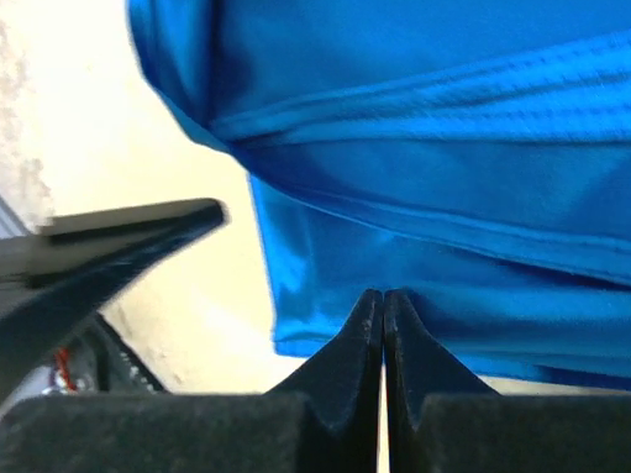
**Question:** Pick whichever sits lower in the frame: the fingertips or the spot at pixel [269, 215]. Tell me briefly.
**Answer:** The fingertips are lower in the frame.

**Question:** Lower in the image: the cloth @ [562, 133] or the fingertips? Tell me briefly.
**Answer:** In the image, the fingertips appear lower than the cloth @ [562, 133].

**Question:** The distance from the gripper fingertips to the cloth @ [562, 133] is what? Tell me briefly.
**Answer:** I estimate 6.4 cm.

